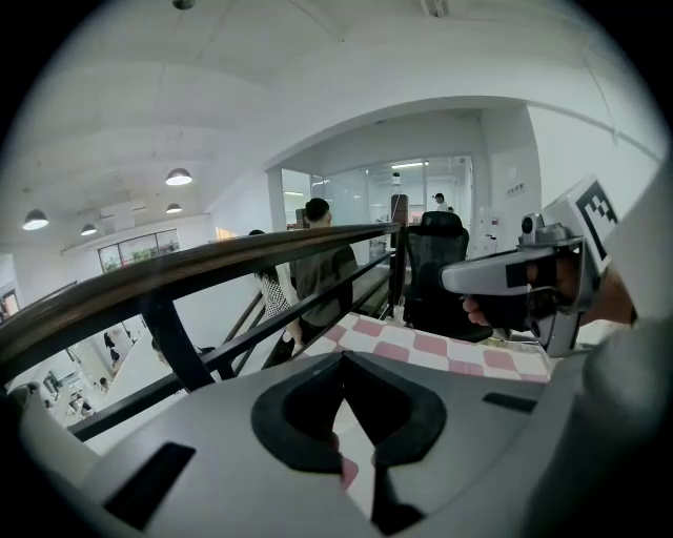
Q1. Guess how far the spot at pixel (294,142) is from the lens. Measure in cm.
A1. It's 175.7 centimetres away.

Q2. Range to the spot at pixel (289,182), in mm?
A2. Estimated at 3345 millimetres.

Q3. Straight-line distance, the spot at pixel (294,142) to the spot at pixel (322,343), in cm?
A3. Close to 243.4 centimetres.

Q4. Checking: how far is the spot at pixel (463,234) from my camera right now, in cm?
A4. 95.2 centimetres from the camera.

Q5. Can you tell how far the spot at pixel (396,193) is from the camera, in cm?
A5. I'd say 131.4 centimetres.

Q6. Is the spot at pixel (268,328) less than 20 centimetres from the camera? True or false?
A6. False.

